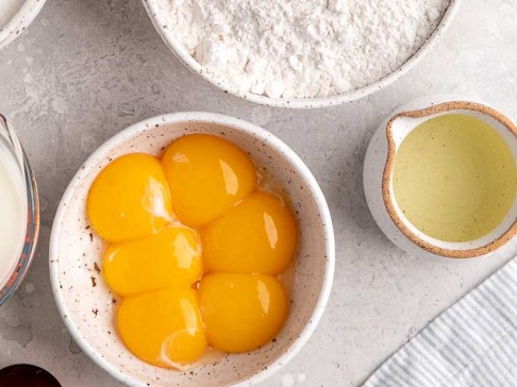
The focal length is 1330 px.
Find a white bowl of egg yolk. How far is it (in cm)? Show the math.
Position in the image: (192, 255)
Opposite edges: (119, 379), (265, 131)
Size in the image = √((265 - 119)² + (379 - 131)²) = 288 px
Actual size ≈ 13.8 cm
Distance from the camera = focal length × actual size / size in the image = 1330 × 13.8 / 288 = 63.7 cm
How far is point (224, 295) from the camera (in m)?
0.637
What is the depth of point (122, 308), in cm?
64.4
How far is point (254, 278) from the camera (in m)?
0.639
